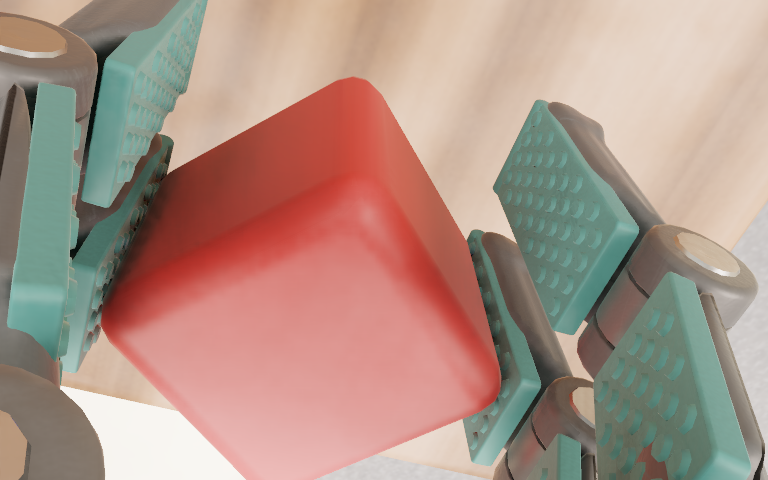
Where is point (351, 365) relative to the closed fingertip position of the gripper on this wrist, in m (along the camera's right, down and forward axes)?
(0.004, 0.025, -0.022)

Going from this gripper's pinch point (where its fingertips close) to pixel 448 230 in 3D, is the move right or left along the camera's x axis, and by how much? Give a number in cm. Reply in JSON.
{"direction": "right", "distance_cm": 2.0}

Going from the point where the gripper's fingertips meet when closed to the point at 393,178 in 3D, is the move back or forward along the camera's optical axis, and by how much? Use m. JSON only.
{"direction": "back", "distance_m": 0.025}

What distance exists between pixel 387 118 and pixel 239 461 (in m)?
0.06

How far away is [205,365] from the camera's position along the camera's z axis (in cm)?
10.6

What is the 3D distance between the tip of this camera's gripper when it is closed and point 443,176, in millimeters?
89

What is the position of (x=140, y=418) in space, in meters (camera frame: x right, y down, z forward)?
(-0.201, 0.147, 0.601)

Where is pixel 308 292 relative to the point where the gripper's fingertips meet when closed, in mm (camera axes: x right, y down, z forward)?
(-2, 14, -29)

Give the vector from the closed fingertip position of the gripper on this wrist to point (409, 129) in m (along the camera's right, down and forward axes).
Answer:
(0.016, -0.024, 0.076)

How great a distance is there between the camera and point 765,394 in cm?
130.7

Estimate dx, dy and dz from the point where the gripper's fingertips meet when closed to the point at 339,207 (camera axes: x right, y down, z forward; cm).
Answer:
(0.3, 0.3, -3.4)

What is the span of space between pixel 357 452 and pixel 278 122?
0.187 ft

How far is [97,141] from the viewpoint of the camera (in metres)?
0.09

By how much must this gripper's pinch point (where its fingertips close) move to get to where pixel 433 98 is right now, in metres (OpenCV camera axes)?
(0.022, -0.032, 0.071)

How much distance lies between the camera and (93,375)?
0.25 metres

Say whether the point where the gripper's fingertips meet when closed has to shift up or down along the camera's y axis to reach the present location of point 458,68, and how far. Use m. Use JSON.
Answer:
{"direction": "up", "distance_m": 0.039}

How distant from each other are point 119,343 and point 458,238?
63 mm

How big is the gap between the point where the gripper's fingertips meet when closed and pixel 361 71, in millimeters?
76

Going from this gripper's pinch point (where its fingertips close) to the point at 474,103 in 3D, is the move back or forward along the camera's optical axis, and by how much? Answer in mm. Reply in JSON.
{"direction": "forward", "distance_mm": 72}

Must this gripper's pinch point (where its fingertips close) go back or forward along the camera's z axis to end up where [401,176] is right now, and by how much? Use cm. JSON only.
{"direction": "back", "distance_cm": 1.8}
